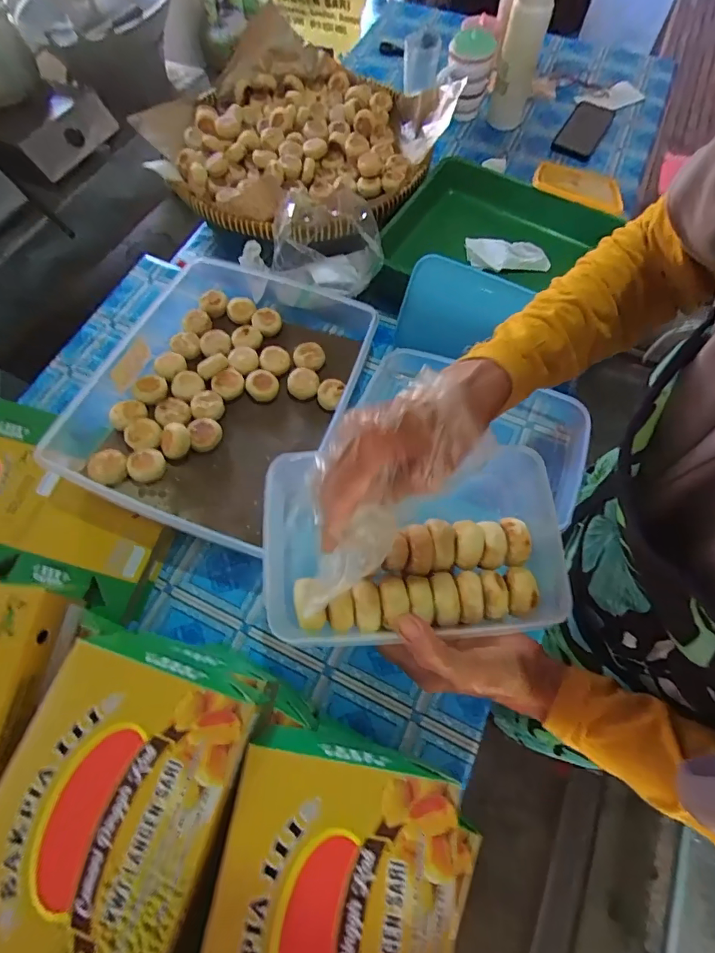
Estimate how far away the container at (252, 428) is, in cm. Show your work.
Opposite edges: (280, 278), (143, 516)
True size ≈ 35.2 cm
Size in the image = √((280 − 143)² + (516 − 278)²) = 275 px
Focal length ≈ 450 px
Distance = focal length × true size / size in the image = 450 × 35.2 / 275 = 57.6 cm
